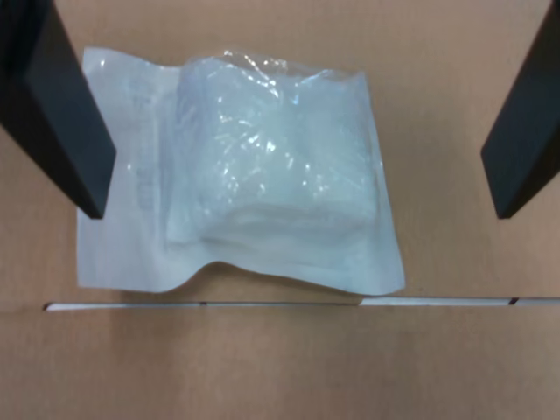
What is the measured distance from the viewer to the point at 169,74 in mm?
159

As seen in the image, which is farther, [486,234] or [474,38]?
[474,38]

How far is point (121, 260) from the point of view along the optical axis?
13.5cm

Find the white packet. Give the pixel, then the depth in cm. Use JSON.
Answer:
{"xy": [262, 175], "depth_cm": 12.1}

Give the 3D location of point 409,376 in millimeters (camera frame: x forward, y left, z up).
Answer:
(139, -32, -43)

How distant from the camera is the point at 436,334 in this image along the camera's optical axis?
14.5 cm

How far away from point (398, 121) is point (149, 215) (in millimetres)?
87

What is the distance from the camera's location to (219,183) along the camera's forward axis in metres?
0.119

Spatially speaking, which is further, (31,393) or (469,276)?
(469,276)

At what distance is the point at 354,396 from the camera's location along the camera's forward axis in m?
0.134

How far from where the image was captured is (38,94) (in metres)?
0.083

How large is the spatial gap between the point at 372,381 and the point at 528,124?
0.073 meters

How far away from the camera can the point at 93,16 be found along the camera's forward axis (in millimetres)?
179

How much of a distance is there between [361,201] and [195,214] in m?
0.039

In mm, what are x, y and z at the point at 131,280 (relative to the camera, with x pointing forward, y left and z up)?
(134, 37, -18)

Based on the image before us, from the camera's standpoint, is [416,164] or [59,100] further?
[416,164]

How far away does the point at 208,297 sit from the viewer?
0.140m

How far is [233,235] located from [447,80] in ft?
0.338
